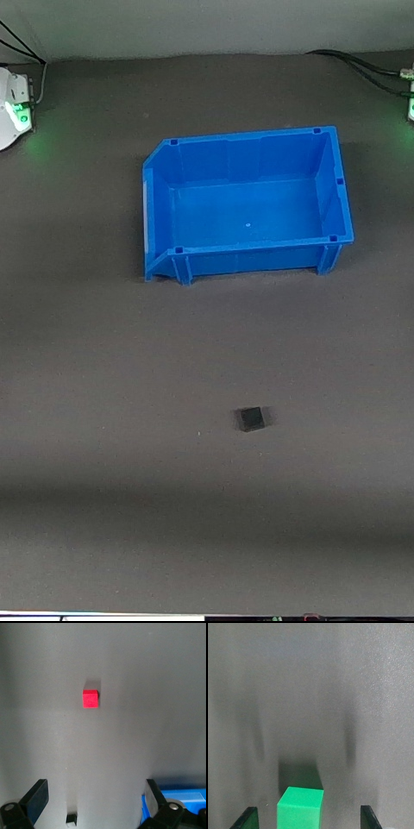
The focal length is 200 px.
Which gripper-frame move puts the fingers right at the green cube located at (300, 816)? -> left by 0.8 cm / up by 0.5 cm / back by 0.0 cm
